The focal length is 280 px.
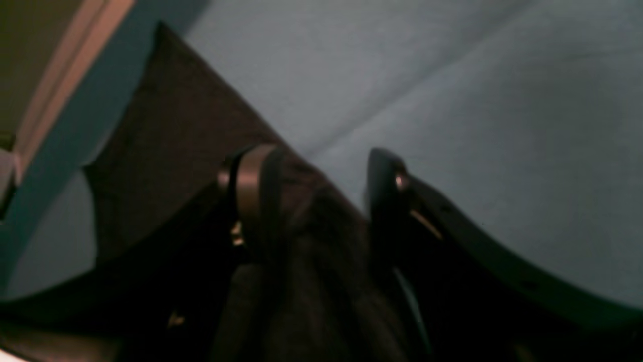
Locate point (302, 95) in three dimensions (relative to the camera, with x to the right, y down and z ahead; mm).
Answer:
(-14, -60, 191)

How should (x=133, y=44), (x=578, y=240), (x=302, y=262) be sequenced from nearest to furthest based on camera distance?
1. (x=578, y=240)
2. (x=302, y=262)
3. (x=133, y=44)

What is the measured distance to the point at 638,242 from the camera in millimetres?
102

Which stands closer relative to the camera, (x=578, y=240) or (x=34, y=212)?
(x=578, y=240)

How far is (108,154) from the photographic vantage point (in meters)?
0.306

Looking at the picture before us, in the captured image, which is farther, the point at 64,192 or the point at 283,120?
the point at 64,192

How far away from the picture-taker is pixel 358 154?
0.167 m

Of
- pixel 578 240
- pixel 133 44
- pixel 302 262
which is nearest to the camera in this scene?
pixel 578 240

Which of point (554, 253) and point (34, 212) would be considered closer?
point (554, 253)

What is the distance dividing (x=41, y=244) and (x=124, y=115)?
0.230 metres

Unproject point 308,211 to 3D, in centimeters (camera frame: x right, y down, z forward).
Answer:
(-0.9, 1.8, 16.7)

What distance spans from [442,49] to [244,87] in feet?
0.474

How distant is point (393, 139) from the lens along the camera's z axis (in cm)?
15.9

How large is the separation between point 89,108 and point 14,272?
283mm

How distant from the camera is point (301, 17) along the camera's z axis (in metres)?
0.198

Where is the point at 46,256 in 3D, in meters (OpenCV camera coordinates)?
(-0.359, 0.098, 0.352)

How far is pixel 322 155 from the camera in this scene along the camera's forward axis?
0.179 meters

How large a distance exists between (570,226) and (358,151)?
10.5 cm

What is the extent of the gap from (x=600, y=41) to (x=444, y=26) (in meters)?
0.067

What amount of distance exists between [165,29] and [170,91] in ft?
0.241

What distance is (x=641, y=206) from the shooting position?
103 mm

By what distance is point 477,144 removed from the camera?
138 millimetres

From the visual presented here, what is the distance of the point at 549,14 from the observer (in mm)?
126
